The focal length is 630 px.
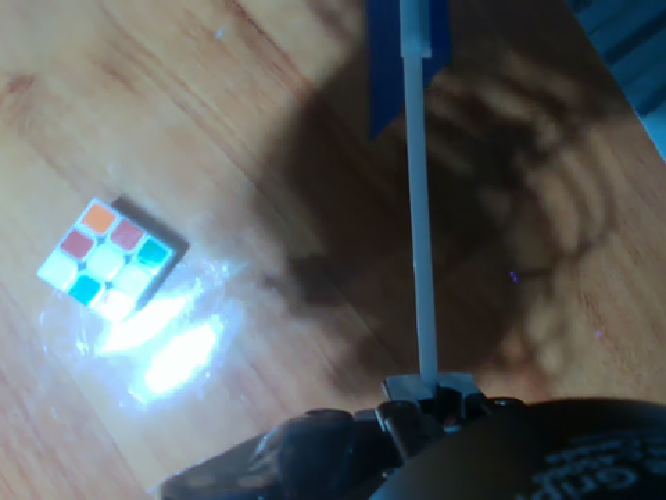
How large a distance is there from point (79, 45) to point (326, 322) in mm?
249

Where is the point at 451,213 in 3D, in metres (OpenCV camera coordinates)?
(0.085, -0.026, 0.453)

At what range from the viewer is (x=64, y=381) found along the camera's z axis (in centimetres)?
40.8

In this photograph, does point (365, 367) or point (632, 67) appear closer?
point (365, 367)

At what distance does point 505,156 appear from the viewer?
1.512ft

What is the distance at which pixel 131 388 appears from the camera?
0.415 m

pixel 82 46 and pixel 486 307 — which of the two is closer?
pixel 82 46

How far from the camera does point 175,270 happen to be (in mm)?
421

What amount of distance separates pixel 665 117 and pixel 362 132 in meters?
0.234

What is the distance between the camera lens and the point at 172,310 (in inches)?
16.53

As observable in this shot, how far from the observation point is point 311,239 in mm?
436

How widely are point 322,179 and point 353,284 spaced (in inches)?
2.99

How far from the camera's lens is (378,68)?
17.58 inches

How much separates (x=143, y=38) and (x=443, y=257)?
25.5 centimetres

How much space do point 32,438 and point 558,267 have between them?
381mm

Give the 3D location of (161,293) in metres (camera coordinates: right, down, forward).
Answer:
(-0.115, 0.029, 0.419)

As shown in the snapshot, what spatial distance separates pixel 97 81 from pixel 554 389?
15.19 inches

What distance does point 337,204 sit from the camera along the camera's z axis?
1.443 feet

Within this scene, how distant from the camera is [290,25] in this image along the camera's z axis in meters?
0.437

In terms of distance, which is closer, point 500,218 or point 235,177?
point 235,177

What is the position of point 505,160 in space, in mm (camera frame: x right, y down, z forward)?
(126, -65, 461)
